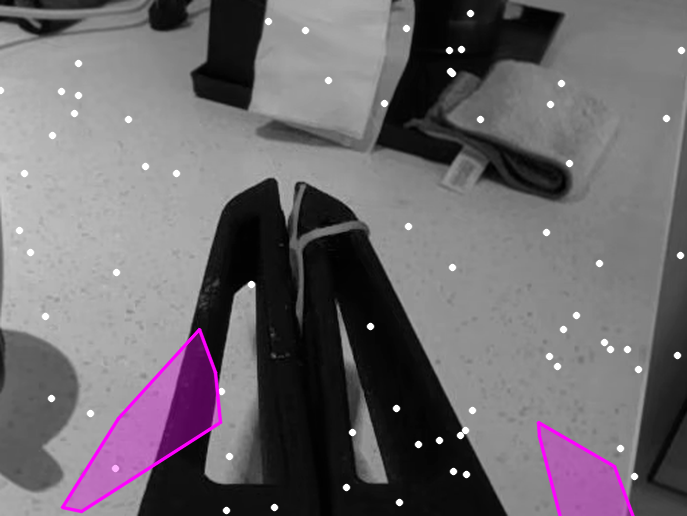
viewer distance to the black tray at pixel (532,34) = 838 millimetres
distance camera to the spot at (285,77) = 617 millimetres
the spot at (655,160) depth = 682 millimetres
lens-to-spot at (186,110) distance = 652 millimetres
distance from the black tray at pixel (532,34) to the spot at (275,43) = 317 millimetres
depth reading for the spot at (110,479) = 360 millimetres
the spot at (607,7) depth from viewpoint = 953 millimetres
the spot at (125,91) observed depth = 665 millimetres
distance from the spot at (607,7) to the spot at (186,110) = 513 millimetres
